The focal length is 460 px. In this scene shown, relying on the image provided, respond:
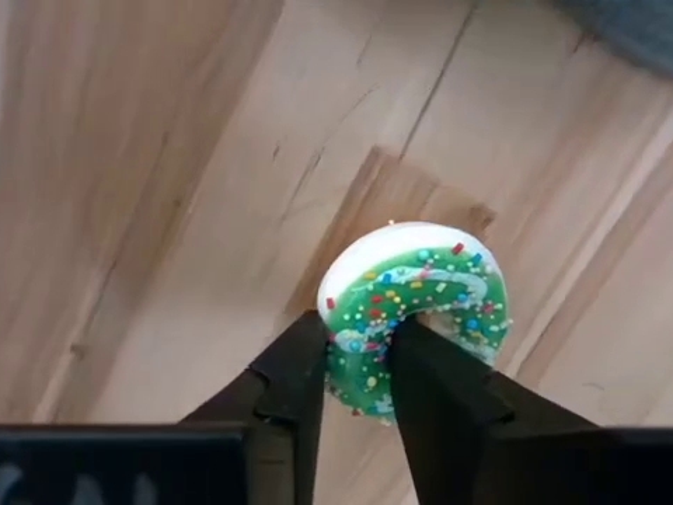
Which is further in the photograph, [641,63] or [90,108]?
[641,63]

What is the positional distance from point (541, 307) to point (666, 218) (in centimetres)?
4.8

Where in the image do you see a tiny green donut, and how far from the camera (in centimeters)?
[421,316], 10.0 centimeters

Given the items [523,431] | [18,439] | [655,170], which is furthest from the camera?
[655,170]

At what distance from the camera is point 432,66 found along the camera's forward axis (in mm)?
97

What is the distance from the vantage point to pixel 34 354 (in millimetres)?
91

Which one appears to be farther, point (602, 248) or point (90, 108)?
point (602, 248)

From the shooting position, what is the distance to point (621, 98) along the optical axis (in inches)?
4.63

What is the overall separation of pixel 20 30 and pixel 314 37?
0.163ft

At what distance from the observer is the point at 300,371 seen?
0.073m

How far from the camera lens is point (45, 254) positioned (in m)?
0.085

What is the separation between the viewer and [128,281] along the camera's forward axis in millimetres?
92

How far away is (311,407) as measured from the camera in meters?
0.074

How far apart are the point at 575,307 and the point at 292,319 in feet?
0.298

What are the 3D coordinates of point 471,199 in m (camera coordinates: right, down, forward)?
(0.033, -0.013, 0.114)

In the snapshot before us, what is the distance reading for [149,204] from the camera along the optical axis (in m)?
0.088

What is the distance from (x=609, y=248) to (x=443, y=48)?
83 mm

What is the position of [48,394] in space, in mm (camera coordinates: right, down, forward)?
(-63, 31, 96)
